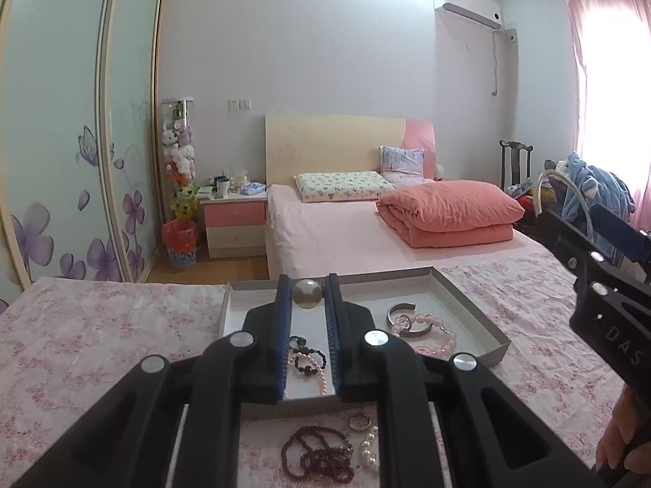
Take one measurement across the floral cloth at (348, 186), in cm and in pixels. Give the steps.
Actual size ≈ 66.3 cm
Opposite edges: (297, 188), (392, 185)
Size in pixels = √((392 − 297)² + (188 − 185)²) = 95 px
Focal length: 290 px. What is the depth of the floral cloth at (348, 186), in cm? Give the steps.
Depth = focal length × actual size ÷ size in pixels = 290 × 66.3 ÷ 95 = 202.4 cm
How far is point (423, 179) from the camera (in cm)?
223.9
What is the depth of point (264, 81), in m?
2.089
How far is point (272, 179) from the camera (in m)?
2.231
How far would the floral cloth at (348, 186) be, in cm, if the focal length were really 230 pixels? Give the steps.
Depth = focal length × actual size ÷ size in pixels = 230 × 66.3 ÷ 95 = 160.5 cm
